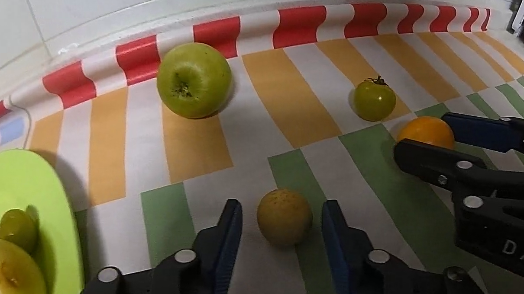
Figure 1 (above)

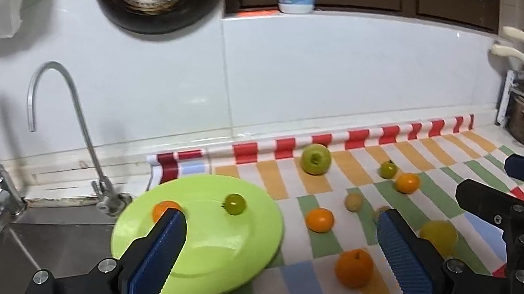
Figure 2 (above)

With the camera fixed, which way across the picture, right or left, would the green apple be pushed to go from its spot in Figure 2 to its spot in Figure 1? left
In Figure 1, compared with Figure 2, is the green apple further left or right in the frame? left
